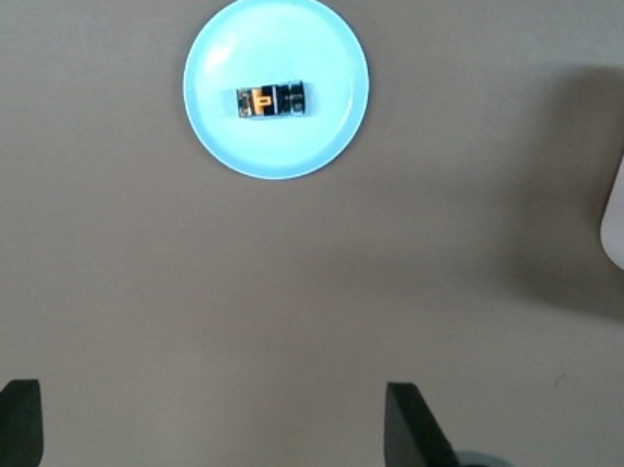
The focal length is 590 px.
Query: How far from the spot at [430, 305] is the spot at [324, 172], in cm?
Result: 18.7
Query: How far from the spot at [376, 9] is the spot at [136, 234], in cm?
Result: 34.4
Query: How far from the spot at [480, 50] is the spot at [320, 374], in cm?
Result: 38.7
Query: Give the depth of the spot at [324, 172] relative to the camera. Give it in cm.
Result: 62.1
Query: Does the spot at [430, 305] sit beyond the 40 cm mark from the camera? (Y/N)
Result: Y
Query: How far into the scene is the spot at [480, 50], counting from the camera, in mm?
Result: 602
